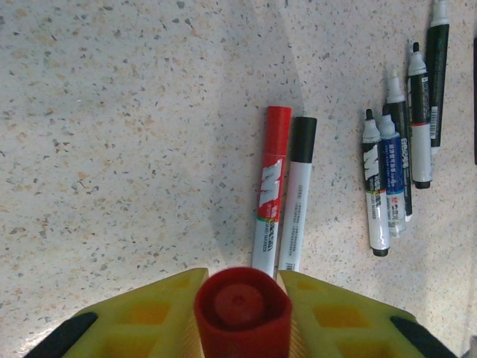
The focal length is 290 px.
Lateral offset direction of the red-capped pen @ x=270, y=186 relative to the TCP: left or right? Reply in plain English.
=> Right.
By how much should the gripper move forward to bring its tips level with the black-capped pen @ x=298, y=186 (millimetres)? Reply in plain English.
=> Roughly 109 mm.
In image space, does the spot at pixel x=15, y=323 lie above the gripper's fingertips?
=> No.
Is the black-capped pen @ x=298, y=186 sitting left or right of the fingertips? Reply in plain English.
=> Right, no doubt.
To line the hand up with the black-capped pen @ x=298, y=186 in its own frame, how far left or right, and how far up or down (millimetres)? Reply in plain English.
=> It's 38 mm to the right and 23 mm down.
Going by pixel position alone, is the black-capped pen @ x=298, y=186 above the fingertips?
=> Yes.
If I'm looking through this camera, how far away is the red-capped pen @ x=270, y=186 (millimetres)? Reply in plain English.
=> 189 mm from the camera.
